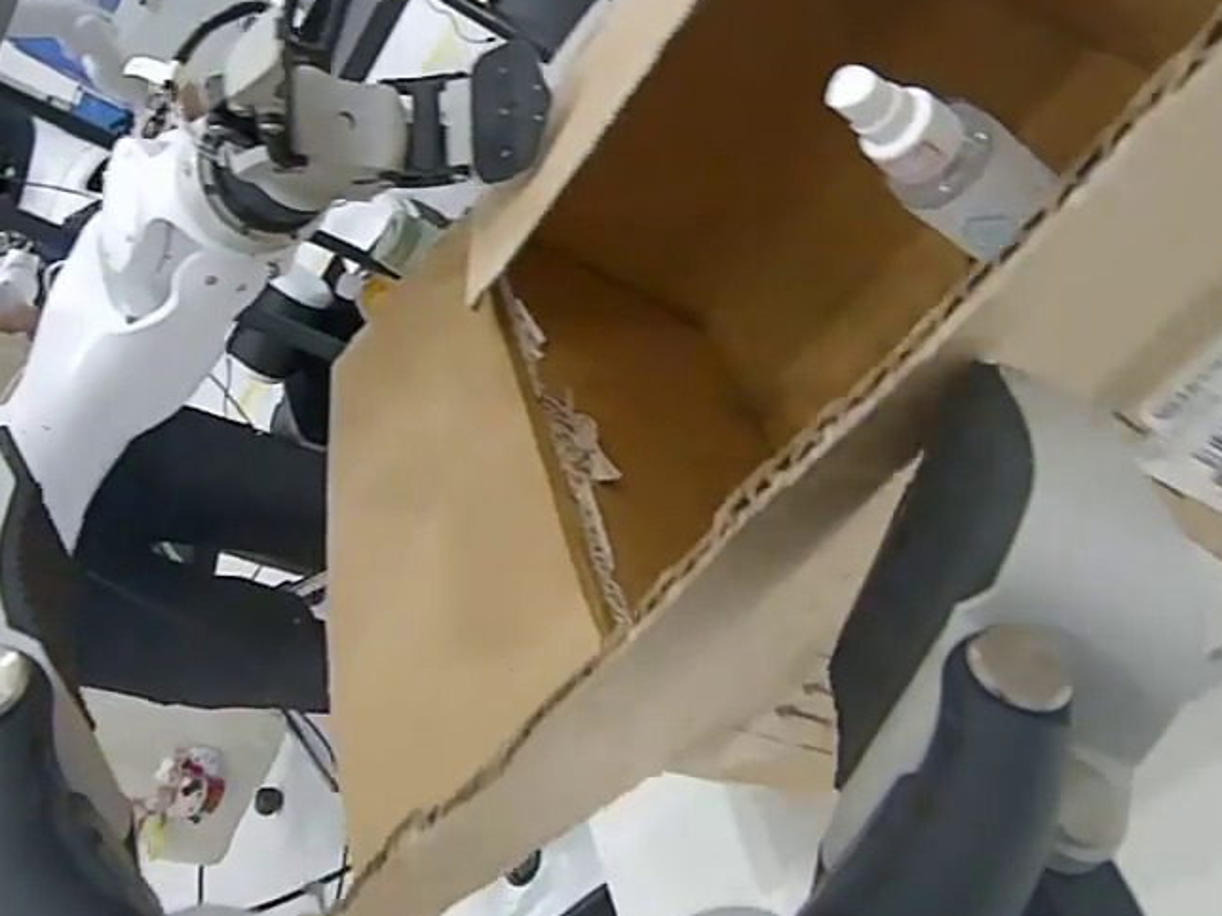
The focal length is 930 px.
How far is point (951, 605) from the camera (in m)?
0.079
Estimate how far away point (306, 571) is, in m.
1.186
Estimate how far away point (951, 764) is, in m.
0.068
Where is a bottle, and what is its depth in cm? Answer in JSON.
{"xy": [945, 158], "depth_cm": 29.1}
